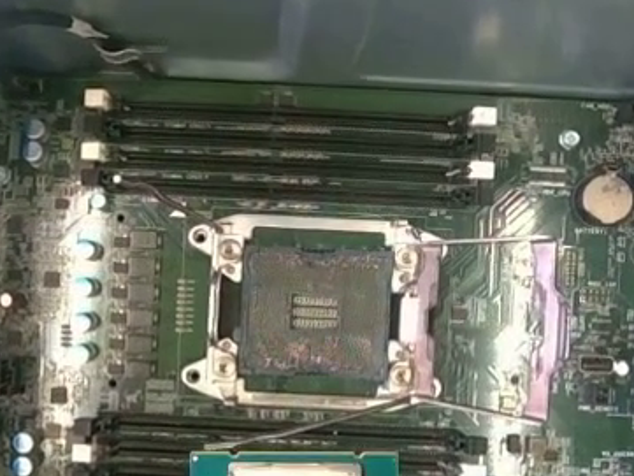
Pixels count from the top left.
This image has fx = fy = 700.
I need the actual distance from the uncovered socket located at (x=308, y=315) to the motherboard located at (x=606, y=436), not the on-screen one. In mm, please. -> Around 131 mm.
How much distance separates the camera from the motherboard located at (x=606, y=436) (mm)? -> I'd estimate 286 mm.
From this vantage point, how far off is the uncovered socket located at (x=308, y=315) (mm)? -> Close to 278 mm.
